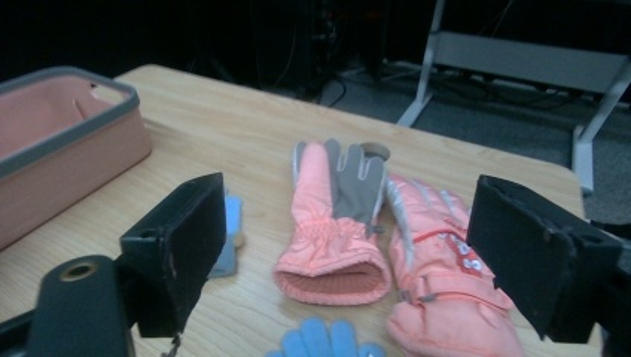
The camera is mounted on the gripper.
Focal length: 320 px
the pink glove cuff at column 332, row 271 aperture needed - 3.4 in
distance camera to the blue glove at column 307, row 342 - 9.9 in
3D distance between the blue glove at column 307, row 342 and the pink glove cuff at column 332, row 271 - 2.3 in
